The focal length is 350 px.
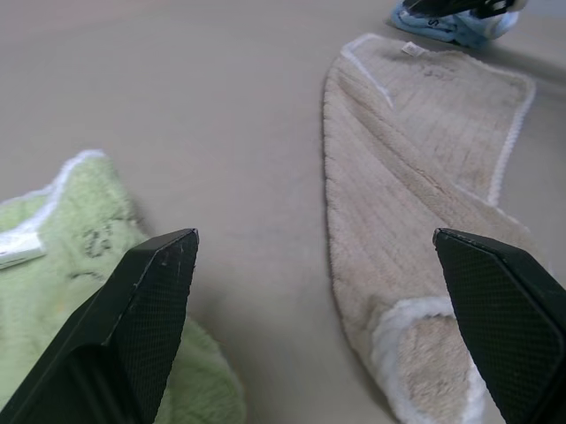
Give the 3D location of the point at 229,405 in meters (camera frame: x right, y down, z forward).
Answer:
(-0.020, 0.072, 0.129)

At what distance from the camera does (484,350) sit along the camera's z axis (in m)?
0.078

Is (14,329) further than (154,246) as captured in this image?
Yes

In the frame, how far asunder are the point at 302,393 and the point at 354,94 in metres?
0.276

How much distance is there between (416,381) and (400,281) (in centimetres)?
5.3

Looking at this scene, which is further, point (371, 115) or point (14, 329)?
point (371, 115)

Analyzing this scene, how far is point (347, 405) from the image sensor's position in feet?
0.480

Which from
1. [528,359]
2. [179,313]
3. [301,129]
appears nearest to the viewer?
[528,359]

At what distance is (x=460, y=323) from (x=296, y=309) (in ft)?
0.321

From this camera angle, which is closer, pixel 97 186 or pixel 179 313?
pixel 179 313

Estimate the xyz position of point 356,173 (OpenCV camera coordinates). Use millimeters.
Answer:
(52, -29, 248)

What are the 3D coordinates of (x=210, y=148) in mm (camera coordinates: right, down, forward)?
(-56, -49, 262)

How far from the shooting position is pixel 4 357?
11.3 cm

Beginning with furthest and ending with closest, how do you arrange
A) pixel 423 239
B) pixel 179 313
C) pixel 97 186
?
pixel 423 239
pixel 97 186
pixel 179 313

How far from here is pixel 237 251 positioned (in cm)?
19.9

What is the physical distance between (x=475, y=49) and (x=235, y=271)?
48.7cm

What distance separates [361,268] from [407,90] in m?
0.239

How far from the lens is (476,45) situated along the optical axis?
0.478 metres

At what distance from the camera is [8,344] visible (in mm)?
115

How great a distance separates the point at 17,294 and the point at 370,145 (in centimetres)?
23.8

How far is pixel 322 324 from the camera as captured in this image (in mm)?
172

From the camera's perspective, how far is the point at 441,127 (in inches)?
12.17

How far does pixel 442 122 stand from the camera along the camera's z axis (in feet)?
1.037
